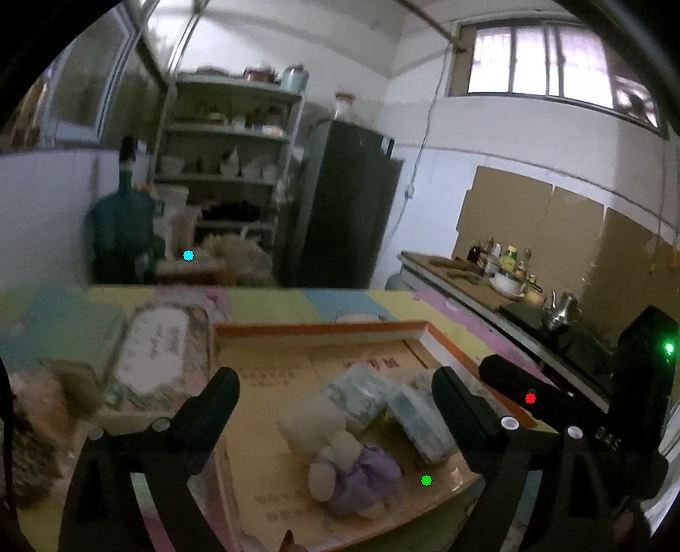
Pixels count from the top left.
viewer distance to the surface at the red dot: 101 millimeters
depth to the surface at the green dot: 165 millimeters
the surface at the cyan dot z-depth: 1088 millimeters
